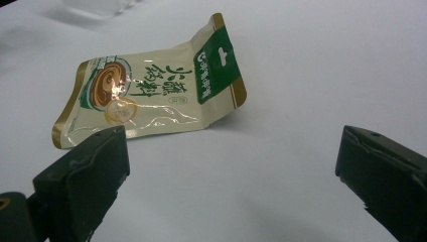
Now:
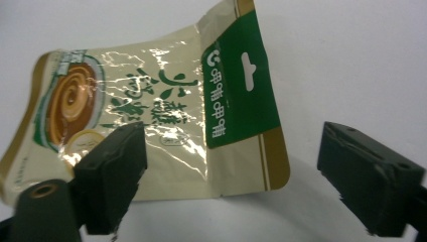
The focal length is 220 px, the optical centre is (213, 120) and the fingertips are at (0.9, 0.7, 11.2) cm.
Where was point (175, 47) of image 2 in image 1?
[176, 53]
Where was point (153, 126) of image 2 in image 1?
[164, 94]
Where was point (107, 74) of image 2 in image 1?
[132, 67]
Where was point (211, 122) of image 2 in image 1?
[201, 90]
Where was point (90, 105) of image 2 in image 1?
[121, 84]
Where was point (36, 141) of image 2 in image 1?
[84, 107]
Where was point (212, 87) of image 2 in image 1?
[201, 72]
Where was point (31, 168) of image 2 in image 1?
[80, 122]
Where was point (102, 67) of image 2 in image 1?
[128, 64]
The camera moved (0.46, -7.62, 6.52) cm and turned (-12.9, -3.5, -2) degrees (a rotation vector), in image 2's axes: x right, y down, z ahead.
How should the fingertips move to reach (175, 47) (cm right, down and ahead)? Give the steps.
Same point in image 1: (176, 53)
Lens distortion: small
Corrected for the turn = (176, 53) rotated by (12.9, 3.5, 2) degrees = (190, -6)
Disparity in y = -6 - 47 = -53 px
Pixels from centre = -6 - 120 = -126 px
Depth = (focal length * move down - pixels from centre * move ahead) / disparity = (220 * (-7.62) - (-126) * 6.52) / (-53) = (-1676.4 - (-821.52)) / (-53) = -854.88 / (-53) = 16.1 cm
Right of the camera = (x - centre x) * depth / focal length = (175 - 213) * 16.1 / 220 = -2.8 cm
Down from the camera = (y - centre y) * depth / focal length = (47 - 120) * 16.1 / 220 = -5.3 cm
Offset = (right, down, depth) - fingertips = (-2.8, -5.3, 16.1) - (0.9, 0.7, 11.2) = (-3.7, -6.0, 4.9) cm
Is that point where the fingertips would close? no
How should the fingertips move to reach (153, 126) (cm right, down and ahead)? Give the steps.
Same point in image 1: (164, 94)
Lens distortion: small
Corrected for the turn = (164, 94) rotated by (12.9, 3.5, 2) degrees = (178, 41)
Disparity in y = 41 - 126 = -85 px
Pixels from centre = 41 - 120 = -79 px
Depth = (focal length * move down - pixels from centre * move ahead) / disparity = (220 * (-7.62) - (-79) * 6.52) / (-85) = (-1676.4 - (-515.08)) / (-85) = -1161.32 / (-85) = 13.7 cm
Right of the camera = (x - centre x) * depth / focal length = (153 - 213) * 13.7 / 220 = -3.7 cm
Down from the camera = (y - centre y) * depth / focal length = (126 - 120) * 13.7 / 220 = 0.4 cm
Offset = (right, down, depth) - fingertips = (-3.7, 0.4, 13.7) - (0.9, 0.7, 11.2) = (-4.6, -0.3, 2.5) cm
Is that point where the fingertips would close? no
